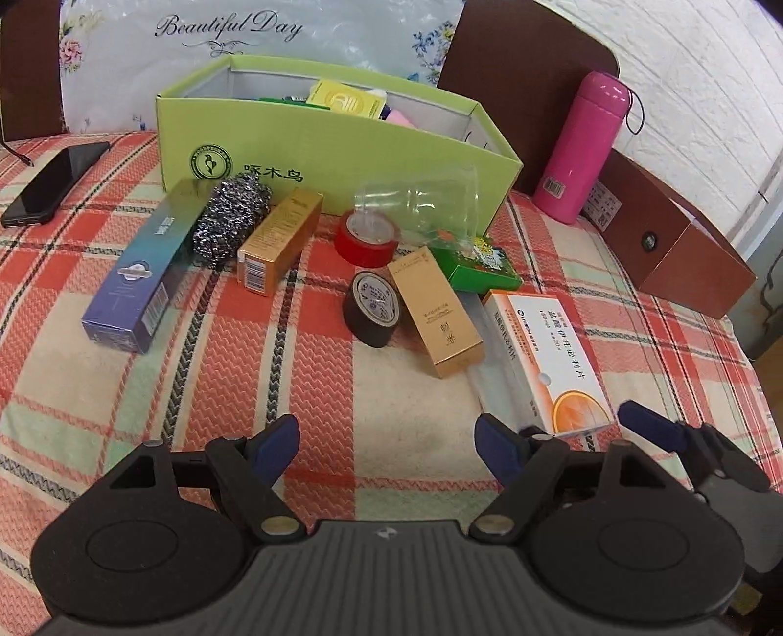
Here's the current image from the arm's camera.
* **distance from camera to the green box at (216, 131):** 20.9 centimetres
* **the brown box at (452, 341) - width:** 2.9 centimetres
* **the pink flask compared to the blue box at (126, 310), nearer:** the blue box
